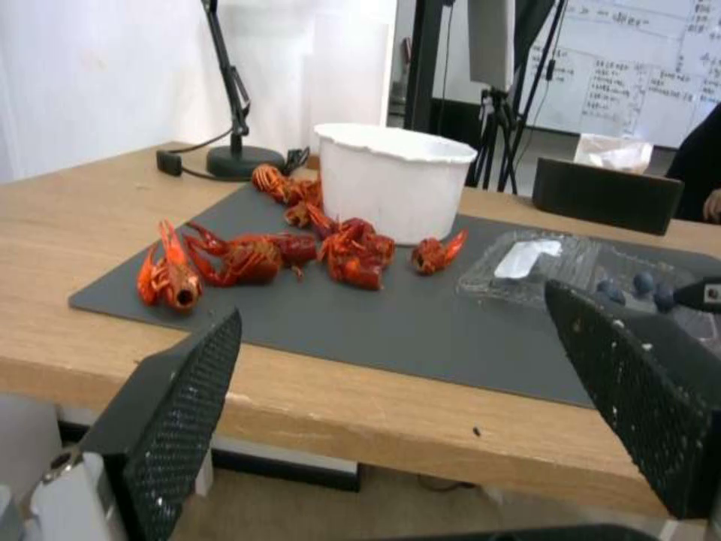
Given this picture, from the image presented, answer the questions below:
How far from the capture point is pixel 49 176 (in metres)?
0.535

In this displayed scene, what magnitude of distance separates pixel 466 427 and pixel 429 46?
81.1 centimetres

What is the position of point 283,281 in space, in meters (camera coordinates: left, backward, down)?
(0.072, -0.354, 0.004)

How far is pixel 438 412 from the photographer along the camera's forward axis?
23.8 cm

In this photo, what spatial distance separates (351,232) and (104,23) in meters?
0.745

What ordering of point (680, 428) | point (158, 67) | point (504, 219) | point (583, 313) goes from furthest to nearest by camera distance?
1. point (158, 67)
2. point (504, 219)
3. point (583, 313)
4. point (680, 428)

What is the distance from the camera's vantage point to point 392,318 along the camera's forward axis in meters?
0.323

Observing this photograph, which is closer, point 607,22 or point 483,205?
point 483,205

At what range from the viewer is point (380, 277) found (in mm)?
356

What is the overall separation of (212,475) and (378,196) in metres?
0.922

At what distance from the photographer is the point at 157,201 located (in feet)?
1.664

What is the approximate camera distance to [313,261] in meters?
0.395

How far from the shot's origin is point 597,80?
2.299m

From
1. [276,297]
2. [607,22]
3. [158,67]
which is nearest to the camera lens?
[276,297]

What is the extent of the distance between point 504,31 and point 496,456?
1213 mm

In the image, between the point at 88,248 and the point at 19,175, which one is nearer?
the point at 88,248

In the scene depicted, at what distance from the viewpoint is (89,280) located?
323 mm

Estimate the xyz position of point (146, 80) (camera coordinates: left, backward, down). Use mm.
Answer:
(471, -815, -327)

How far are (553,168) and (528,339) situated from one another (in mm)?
477

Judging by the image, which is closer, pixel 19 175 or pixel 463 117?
pixel 19 175

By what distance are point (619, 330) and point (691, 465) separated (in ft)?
0.083

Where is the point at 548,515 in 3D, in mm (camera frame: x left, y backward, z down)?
(-579, -1115, 548)

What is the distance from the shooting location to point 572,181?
68.7 centimetres
